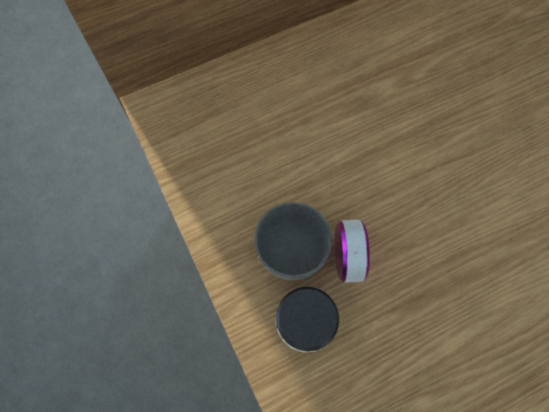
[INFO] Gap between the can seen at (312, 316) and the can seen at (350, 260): 27mm
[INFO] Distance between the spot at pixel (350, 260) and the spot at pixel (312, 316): 92mm
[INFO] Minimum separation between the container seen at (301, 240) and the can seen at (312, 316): 12mm
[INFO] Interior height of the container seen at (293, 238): 44mm
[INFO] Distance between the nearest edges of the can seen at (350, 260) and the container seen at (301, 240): 8mm
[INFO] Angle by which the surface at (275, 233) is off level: 0 deg
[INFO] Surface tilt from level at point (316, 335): 0 deg
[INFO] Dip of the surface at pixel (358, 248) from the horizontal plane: 11 deg
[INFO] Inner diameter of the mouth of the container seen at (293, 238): 101mm
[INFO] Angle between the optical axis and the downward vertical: 20 deg
